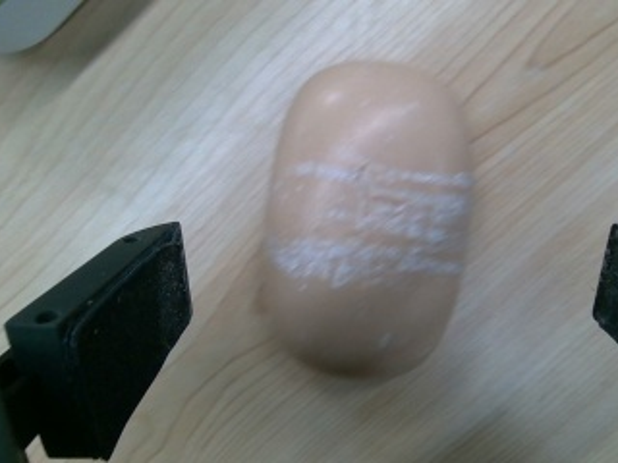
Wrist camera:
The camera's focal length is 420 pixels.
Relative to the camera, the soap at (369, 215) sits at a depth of 10.6cm.
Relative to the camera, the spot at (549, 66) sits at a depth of 12.5cm.
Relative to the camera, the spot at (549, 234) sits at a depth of 12.9cm.
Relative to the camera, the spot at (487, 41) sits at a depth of 12.6cm.
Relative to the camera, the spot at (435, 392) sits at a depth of 13.6cm.
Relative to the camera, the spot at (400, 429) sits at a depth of 13.8cm.
